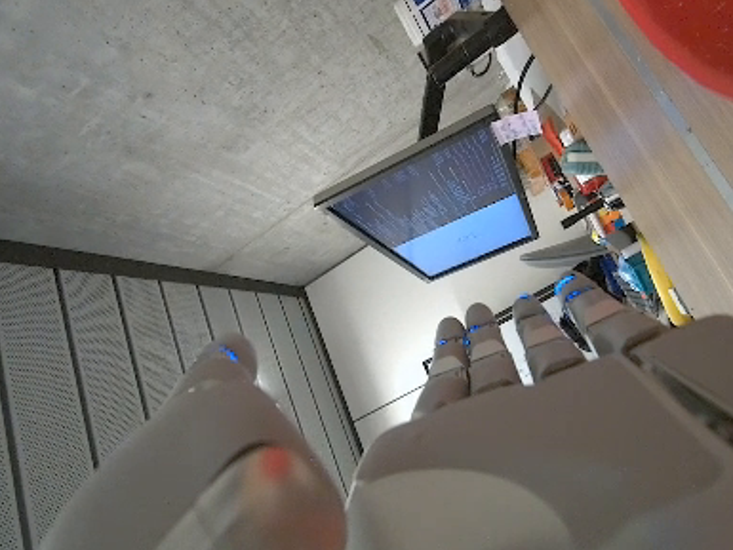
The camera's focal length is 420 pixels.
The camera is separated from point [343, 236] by 2.47 m.
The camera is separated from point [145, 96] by 1.23 m.
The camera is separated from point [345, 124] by 1.64 m.
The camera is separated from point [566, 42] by 0.44 m.
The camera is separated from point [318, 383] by 2.51 m.
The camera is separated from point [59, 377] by 1.44 m.
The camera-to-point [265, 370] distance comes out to 2.19 m.
